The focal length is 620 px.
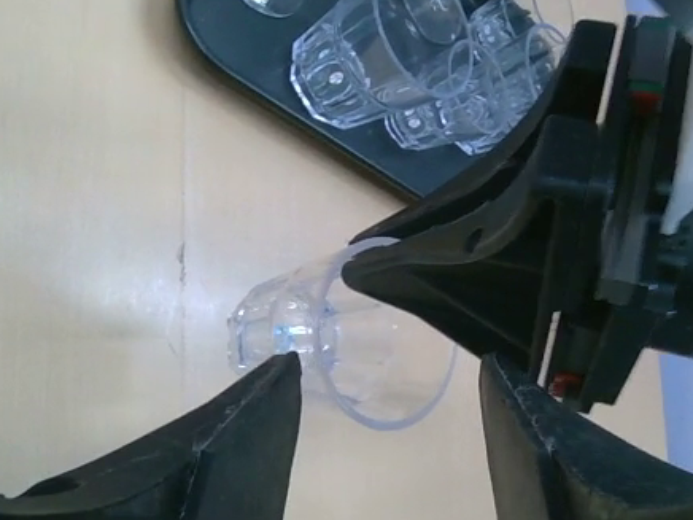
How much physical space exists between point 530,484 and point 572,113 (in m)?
0.099

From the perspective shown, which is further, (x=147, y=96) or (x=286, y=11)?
(x=286, y=11)

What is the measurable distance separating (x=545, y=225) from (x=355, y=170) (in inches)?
11.43

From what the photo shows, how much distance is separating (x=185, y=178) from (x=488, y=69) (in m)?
0.323

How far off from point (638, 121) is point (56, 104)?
0.271 metres

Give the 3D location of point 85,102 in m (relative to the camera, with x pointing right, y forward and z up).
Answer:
(-0.126, 0.321, 0.076)

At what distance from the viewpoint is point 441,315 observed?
20.9 centimetres

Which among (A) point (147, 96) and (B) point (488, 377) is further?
(A) point (147, 96)

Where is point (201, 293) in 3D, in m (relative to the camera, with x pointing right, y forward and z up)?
(-0.077, 0.342, -0.018)

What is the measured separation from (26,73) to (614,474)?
314 millimetres

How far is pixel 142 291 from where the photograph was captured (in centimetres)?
32.2

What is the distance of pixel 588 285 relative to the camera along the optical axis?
0.148 m

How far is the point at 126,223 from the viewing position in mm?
323

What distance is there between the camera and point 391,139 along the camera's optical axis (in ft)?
1.510

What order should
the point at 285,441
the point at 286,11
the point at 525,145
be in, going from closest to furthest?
1. the point at 285,441
2. the point at 525,145
3. the point at 286,11

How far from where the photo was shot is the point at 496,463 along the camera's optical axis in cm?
12.3

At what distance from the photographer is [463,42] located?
53.3 cm

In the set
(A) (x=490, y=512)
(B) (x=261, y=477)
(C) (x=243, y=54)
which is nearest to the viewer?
(B) (x=261, y=477)

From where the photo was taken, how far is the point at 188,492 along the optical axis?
0.259 ft

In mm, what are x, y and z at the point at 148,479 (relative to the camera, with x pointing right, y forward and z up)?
(-25, 79, -27)

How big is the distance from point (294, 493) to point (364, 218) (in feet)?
0.604

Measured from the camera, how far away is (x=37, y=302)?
0.291 metres

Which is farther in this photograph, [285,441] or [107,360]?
[107,360]
